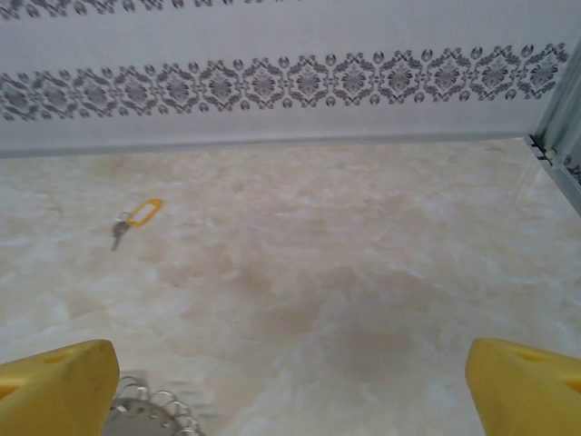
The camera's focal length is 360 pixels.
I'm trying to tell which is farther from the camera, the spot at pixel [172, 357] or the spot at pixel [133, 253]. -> The spot at pixel [133, 253] is further away.
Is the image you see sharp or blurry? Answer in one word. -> Blurry
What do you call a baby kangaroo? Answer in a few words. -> A joey
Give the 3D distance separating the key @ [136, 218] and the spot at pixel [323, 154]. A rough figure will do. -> Approximately 10 in.
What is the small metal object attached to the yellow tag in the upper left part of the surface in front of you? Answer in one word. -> Key
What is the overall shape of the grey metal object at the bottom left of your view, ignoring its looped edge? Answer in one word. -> Round
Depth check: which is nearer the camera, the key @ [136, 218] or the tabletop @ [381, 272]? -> The tabletop.
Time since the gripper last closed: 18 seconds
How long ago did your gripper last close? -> 18 seconds ago
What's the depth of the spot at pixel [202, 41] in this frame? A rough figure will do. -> About 18 in.
